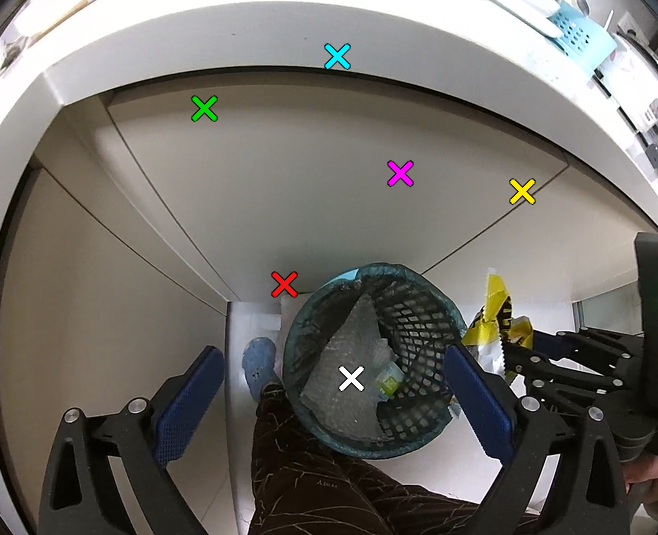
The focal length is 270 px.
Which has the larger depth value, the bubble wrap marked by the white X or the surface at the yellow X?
The bubble wrap marked by the white X.

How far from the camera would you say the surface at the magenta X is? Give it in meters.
Approx. 0.22 m.

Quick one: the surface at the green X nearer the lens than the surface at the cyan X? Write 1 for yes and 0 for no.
0

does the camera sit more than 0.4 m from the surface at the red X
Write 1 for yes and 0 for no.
1

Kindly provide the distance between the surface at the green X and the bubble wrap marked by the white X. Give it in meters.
Approx. 0.39 m.

